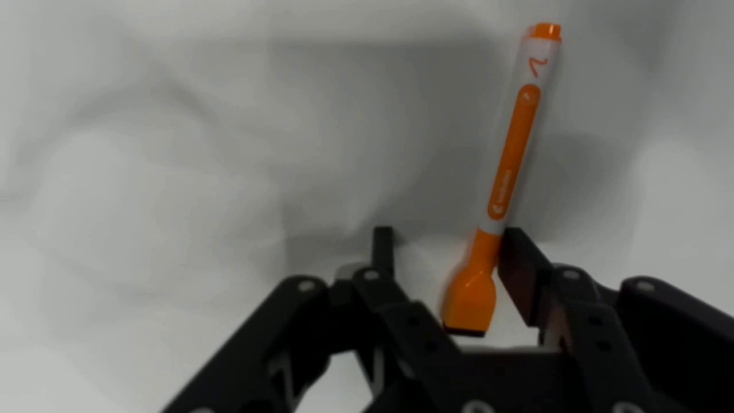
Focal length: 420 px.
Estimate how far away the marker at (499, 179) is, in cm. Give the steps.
True size ≈ 12.6 cm
Edges: (461, 334), (539, 23)
Apparent size = √((539 − 461)² + (334 − 23)²) = 321 px
Depth = focal length × true size / apparent size = 420 × 12.6 / 321 = 16.5 cm
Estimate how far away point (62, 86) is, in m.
0.151
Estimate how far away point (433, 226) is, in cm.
17.8
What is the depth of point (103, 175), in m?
0.163
